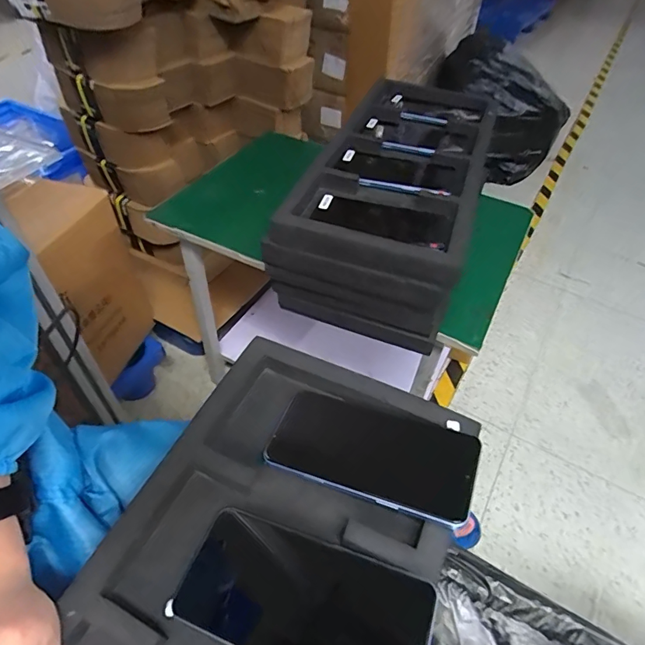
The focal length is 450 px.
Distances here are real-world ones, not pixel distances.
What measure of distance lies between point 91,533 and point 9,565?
0.261 feet

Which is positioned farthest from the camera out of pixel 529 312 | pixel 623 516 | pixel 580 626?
pixel 529 312

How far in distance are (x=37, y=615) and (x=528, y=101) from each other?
202.6 centimetres

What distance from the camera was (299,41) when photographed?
108.6 centimetres

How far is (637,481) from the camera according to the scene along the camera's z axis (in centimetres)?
102.1

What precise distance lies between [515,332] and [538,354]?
92 millimetres

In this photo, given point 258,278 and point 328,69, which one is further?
point 328,69

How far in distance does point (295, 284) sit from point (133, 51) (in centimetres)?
70.8

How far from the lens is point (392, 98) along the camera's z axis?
2.701ft

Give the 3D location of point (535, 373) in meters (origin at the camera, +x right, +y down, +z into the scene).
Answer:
(0.562, 0.135, 1.186)

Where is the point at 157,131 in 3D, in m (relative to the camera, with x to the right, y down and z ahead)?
(-0.366, -0.422, 0.993)

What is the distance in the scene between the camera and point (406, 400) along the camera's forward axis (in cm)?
39.3

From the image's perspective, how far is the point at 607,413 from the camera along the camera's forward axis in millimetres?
1137

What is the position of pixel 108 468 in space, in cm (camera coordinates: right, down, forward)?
(-19.9, 13.6, 41.8)

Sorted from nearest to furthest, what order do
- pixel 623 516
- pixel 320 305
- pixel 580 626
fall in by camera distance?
1. pixel 580 626
2. pixel 320 305
3. pixel 623 516

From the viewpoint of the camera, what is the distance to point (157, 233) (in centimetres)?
116.1

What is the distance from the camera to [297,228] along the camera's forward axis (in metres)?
0.523

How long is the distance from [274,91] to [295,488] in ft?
3.133

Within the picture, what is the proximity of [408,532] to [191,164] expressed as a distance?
1.041 meters

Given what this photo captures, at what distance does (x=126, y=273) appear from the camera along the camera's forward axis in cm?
94.1

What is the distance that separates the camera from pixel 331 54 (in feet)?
5.023

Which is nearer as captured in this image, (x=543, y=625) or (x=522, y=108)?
(x=543, y=625)

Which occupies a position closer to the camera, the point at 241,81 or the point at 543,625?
the point at 543,625
